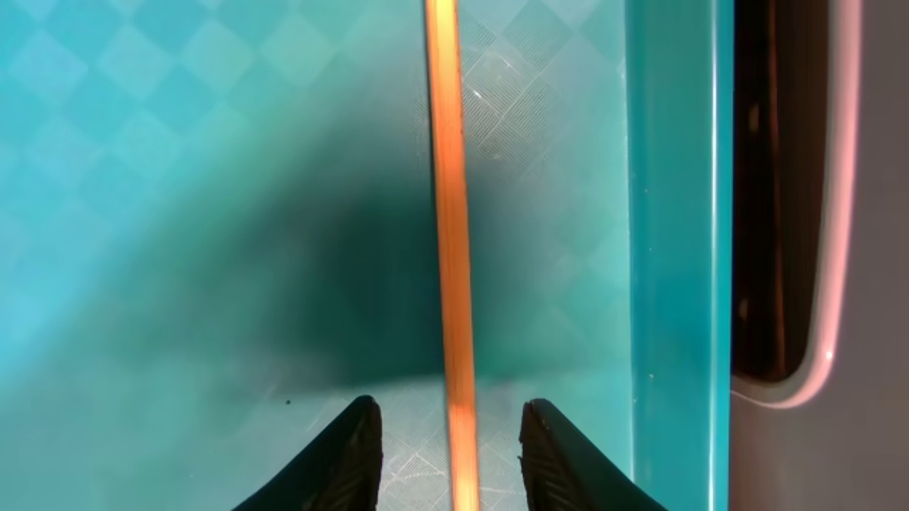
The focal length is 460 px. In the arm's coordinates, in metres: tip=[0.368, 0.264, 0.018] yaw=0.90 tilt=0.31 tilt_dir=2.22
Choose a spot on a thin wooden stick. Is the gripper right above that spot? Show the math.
Thin wooden stick: pixel (456, 179)
Where the gripper would land: (444, 386)
Error right in the picture ≈ 0.003 m
Error up in the picture ≈ 0.049 m
Picture right, in the arm's axes = (cos(yaw), sin(yaw)) = (cos(0.90), sin(0.90)) = (0.622, 0.783)
Picture up, in the arm's axes = (-sin(yaw), cos(yaw)) = (-0.783, 0.622)
Move = error right × picture right + error up × picture up = 0.003 × (0.622, 0.783) + 0.049 × (-0.783, 0.622) = (-0.037, 0.033) m
Target = tip + move = (0.368, 0.264) + (-0.037, 0.033) = (0.331, 0.297) m
Distance to move = √((-0.037)² + 0.033²) = 0.050 m
Lined up (within 0.02 m)? 0.050 ≥ 0.02, so no
